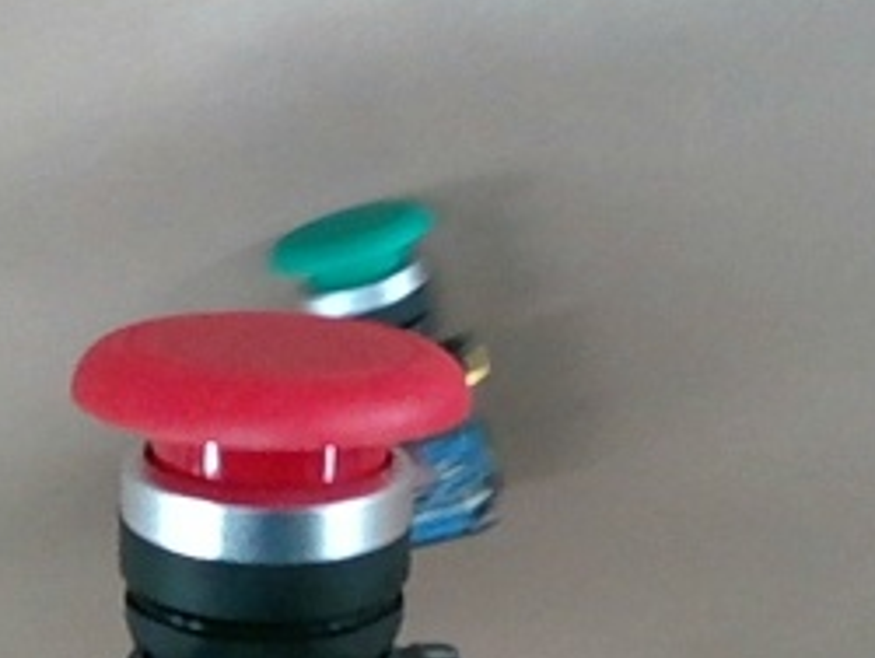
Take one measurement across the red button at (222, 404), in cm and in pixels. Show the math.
Physical size ≈ 3.9 cm
Opposite edges: (78, 404), (470, 404)
Size in the image = 470 - 78 = 392 px
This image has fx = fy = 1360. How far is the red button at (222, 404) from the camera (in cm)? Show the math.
Distance = focal length × physical size / size in the image = 1360 × 3.9 / 392 = 13.5 cm
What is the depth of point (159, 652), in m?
0.14
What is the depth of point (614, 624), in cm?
35.3
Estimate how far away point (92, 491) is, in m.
0.35
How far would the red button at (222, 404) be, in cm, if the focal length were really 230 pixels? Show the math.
Distance = focal length × physical size / size in the image = 230 × 3.9 / 392 = 2.3 cm
